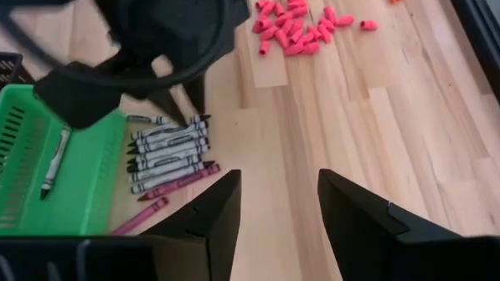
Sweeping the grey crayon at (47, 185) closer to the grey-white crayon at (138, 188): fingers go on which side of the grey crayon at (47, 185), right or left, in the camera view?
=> left
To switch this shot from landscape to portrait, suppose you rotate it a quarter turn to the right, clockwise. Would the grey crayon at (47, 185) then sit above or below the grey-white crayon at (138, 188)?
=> above
